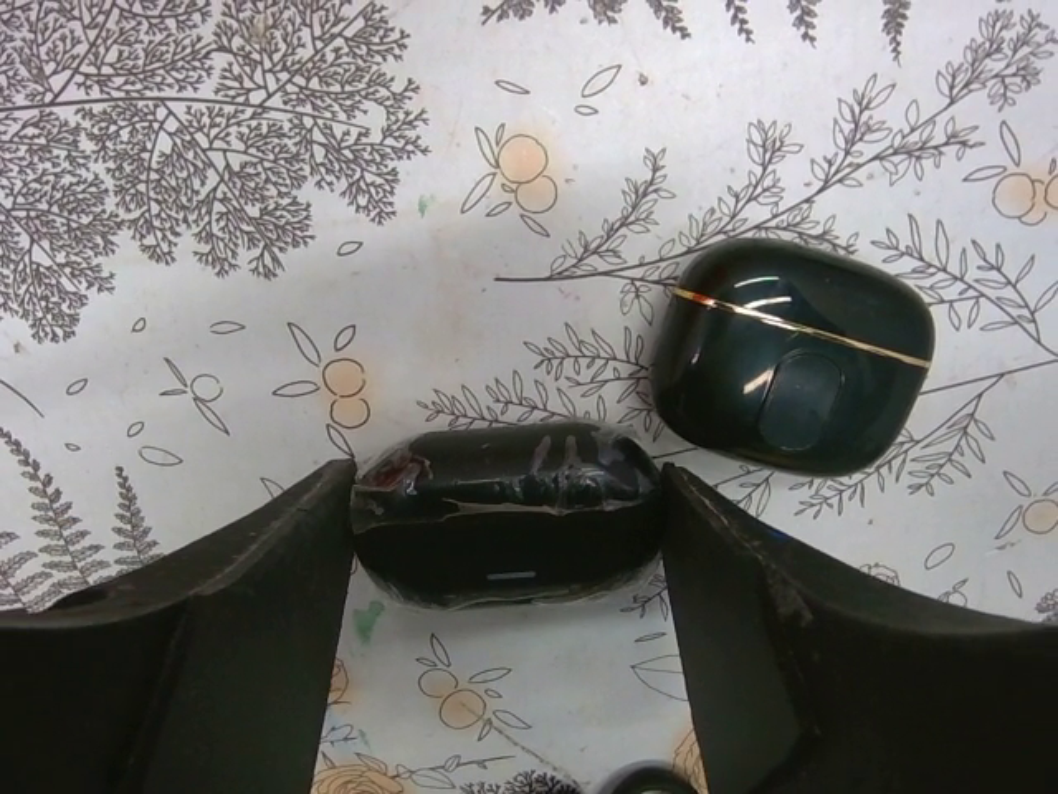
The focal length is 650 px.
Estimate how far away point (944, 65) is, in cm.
13.0
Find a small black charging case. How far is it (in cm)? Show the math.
Location: (795, 351)
Edges: (663, 321), (917, 392)
Span in pixels = √((917 - 663)² + (392 - 321)²) = 264 px
Real span ≈ 5.2 cm
Depth = focal length × real span / span in pixels = 650 × 5.2 / 264 = 12.8 cm
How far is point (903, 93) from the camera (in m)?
0.132
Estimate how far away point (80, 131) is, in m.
0.132
